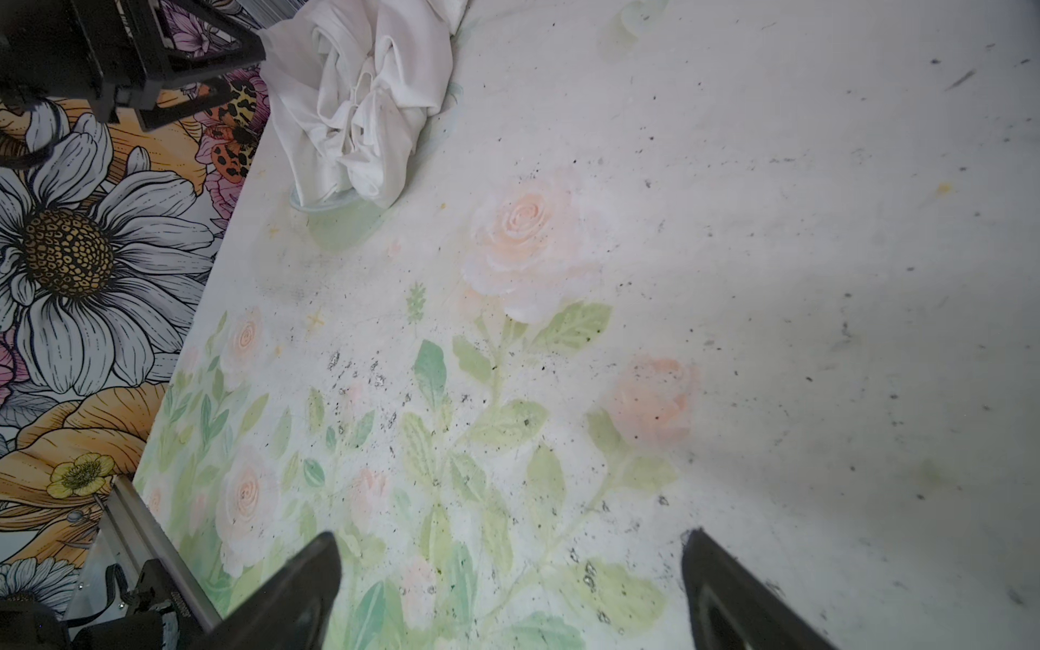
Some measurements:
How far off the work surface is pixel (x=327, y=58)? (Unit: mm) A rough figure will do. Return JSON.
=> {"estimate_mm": 66}
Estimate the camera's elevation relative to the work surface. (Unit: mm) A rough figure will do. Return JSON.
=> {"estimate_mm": 207}
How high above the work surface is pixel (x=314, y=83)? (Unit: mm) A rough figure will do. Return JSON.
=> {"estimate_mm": 64}
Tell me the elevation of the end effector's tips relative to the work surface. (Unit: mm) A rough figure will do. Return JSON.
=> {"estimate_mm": 117}
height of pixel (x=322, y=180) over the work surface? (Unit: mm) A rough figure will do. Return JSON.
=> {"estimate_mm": 24}
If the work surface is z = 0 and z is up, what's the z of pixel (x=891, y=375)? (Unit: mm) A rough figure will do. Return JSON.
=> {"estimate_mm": 0}
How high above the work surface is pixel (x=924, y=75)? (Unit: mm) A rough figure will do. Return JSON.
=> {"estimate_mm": 0}
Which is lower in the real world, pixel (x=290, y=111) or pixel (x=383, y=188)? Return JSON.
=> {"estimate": "pixel (x=383, y=188)"}
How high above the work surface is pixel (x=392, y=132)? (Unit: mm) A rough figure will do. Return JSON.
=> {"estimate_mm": 32}
